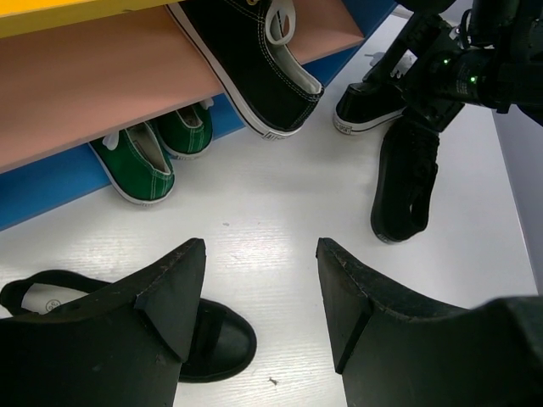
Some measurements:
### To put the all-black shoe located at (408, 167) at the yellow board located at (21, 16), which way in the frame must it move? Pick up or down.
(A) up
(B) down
A

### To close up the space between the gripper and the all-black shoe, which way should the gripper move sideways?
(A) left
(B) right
B

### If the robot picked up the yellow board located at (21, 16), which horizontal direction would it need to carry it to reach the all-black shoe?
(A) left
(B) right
B

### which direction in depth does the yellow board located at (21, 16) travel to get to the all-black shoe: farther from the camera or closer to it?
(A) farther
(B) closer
A

